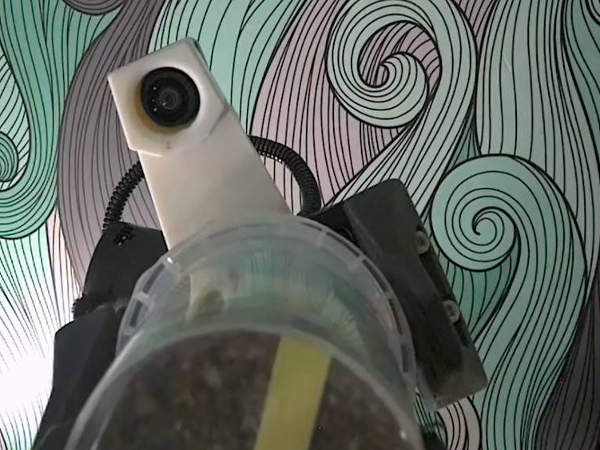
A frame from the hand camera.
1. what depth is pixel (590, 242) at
67.8 centimeters
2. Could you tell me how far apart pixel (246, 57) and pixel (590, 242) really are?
45.9 centimeters
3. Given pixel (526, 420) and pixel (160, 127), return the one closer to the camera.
Pixel (160, 127)
